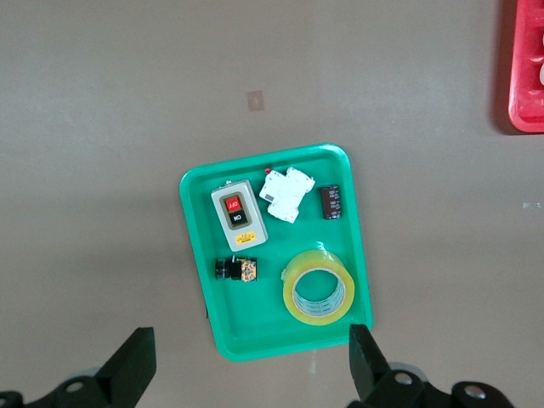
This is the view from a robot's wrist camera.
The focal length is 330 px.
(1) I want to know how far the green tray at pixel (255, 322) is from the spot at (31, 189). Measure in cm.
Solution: It's about 43.3 cm.
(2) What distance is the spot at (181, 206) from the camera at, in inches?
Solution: Its depth is about 21.2 in.
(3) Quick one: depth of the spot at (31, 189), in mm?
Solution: Depth: 536 mm.
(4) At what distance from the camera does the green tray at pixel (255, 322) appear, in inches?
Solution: Its depth is about 22.5 in.
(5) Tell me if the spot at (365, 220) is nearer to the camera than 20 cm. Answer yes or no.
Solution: No.
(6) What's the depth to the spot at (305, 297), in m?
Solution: Its depth is about 0.564 m.
